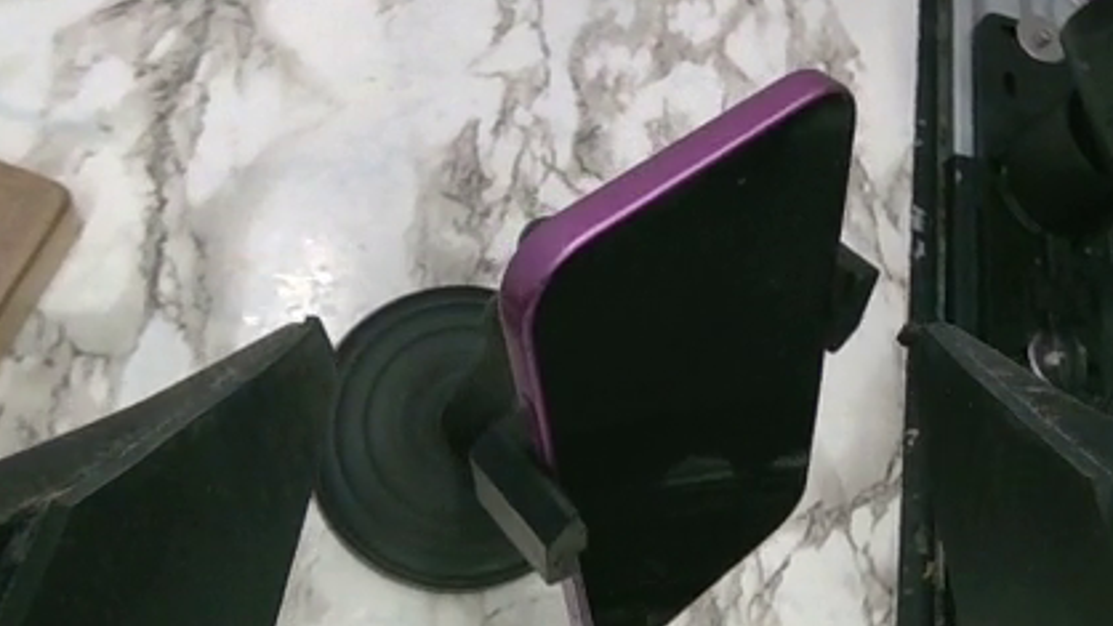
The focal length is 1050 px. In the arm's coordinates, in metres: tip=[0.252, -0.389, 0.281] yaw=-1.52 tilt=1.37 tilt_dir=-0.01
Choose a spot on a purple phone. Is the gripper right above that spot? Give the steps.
Purple phone: at (698, 275)
Going straight down, the gripper lands at: (588, 403)
Gap right in the image ≈ 0.015 m
Gap up in the image ≈ 0.018 m
Image right, in the arm's axes = (cos(yaw), sin(yaw)) = (cos(-1.52), sin(-1.52)) = (0.051, -0.999)
Image up, in the arm's axes = (-sin(yaw), cos(yaw)) = (0.999, 0.051)
Move = gap right * image right + gap up * image up = 0.015 * (0.051, -0.999) + 0.018 * (0.999, 0.051) = (0.019, -0.014) m
New position = tip + move = (0.252, -0.389) + (0.019, -0.014) = (0.271, -0.403) m
Length of the move = sqrt(0.019^2 + (-0.014)^2) = 0.024 m
Lined up (within 0.02 m)? 0.024 >= 0.02, so no
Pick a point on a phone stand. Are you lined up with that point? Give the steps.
Phone stand: at (398, 454)
Going straight down, the gripper lands at: (588, 403)
Gap right in the image ≈ -0.026 m
Gap up in the image ≈ 0.047 m (as if seen from straight overhead; perspective puts the point's pixel below the landing spot)
Image right, in the arm's axes = (cos(yaw), sin(yaw)) = (cos(-1.52), sin(-1.52)) = (0.051, -0.999)
Image up, in the arm's axes = (-sin(yaw), cos(yaw)) = (0.999, 0.051)
Move = gap right * image right + gap up * image up = -0.026 * (0.051, -0.999) + 0.047 * (0.999, 0.051) = (0.046, 0.028) m
New position = tip + move = (0.252, -0.389) + (0.046, 0.028) = (0.298, -0.361) m
Length of the move = sqrt(0.046^2 + 0.028^2) = 0.054 m
Lined up (within 0.02 m)? 0.054 >= 0.02, so no
